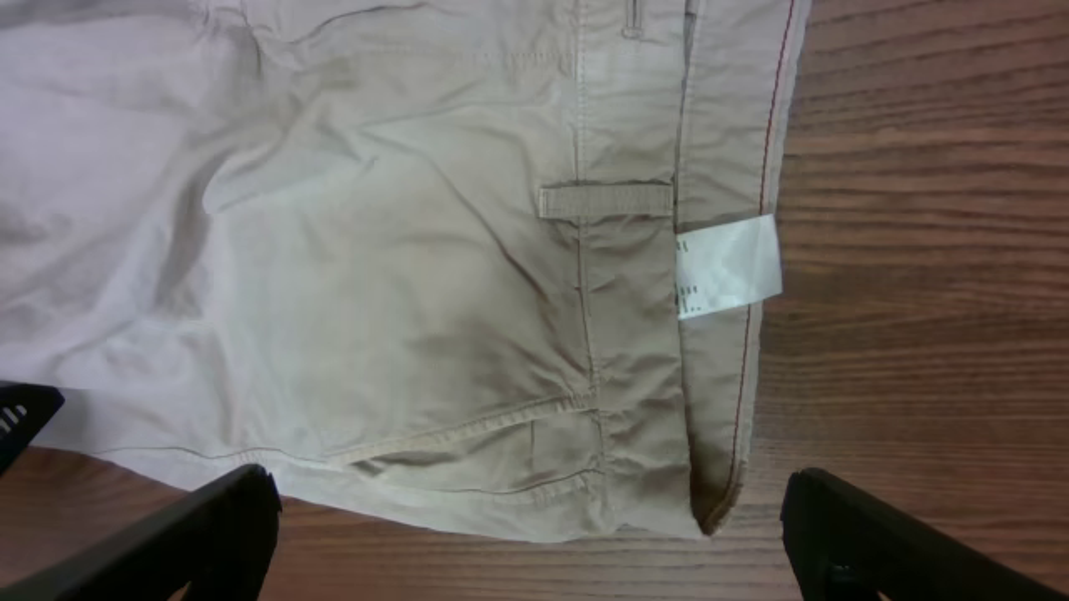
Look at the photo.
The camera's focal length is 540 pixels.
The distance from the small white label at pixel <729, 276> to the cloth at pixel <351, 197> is 18.0 centimetres.
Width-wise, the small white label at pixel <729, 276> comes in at 4.3 centimetres.
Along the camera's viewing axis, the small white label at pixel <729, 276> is 23.4 centimetres out.
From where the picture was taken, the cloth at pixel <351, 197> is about 26.4 centimetres away.
